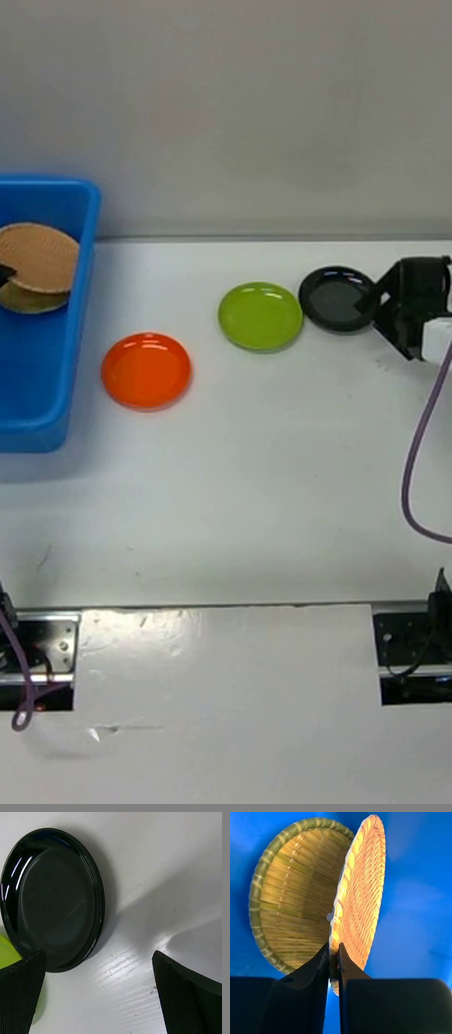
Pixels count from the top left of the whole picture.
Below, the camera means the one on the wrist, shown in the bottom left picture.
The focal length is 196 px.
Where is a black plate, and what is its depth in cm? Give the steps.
Position in the image: (51, 896)
Edge pixels: (52, 828), (52, 972)
Span in pixels = 972 - 828 = 144 px
Physical span ≈ 14.7 cm
Distance from the camera = focal length × physical span / span in pixels = 196 × 14.7 / 144 = 20.0 cm
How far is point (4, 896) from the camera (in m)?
0.236
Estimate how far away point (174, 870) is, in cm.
15.4
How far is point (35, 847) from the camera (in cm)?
20.8
